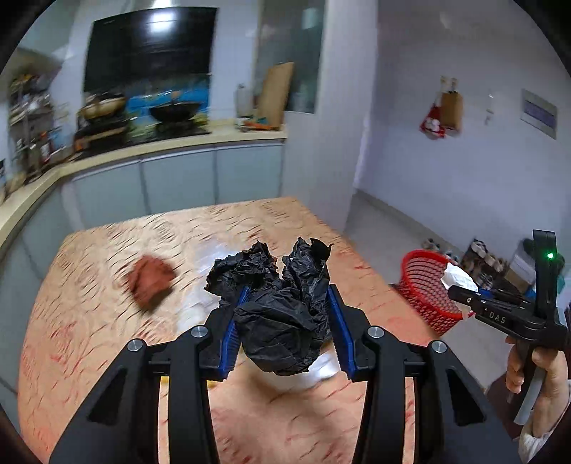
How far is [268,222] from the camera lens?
0.482 metres

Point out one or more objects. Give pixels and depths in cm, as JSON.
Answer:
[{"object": "brown scrap", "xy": [150, 282], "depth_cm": 25.2}]

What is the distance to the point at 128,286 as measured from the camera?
234mm

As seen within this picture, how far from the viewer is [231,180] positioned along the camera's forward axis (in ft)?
3.559

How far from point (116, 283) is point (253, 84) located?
1.556 m

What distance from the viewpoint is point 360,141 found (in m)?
1.042

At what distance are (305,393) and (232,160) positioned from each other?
1.042 m

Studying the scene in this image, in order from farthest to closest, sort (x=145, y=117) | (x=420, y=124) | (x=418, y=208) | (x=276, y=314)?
(x=418, y=208)
(x=420, y=124)
(x=145, y=117)
(x=276, y=314)

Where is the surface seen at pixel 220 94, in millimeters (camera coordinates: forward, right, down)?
(1249, -451, -996)

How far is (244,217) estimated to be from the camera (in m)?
0.492

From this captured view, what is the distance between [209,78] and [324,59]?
0.871m

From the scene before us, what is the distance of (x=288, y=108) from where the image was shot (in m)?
1.043

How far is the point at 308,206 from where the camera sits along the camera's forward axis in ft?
3.626

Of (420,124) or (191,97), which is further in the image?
(420,124)

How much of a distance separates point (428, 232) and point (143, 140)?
2.352 metres

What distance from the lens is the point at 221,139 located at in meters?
0.942

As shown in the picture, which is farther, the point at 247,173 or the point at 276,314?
the point at 247,173

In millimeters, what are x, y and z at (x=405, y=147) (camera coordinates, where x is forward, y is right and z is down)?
(1819, 1195, -889)
